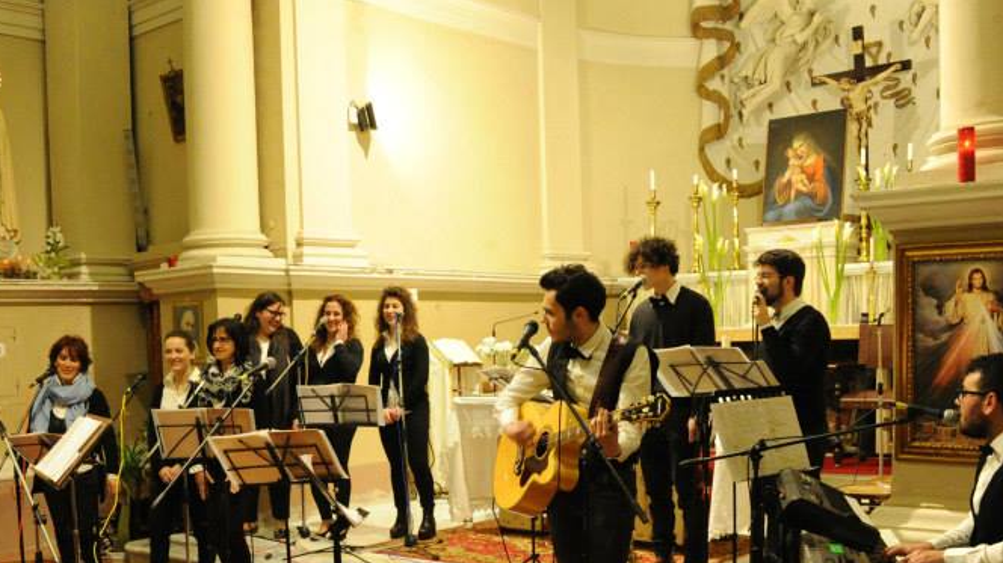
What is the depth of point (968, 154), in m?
5.38
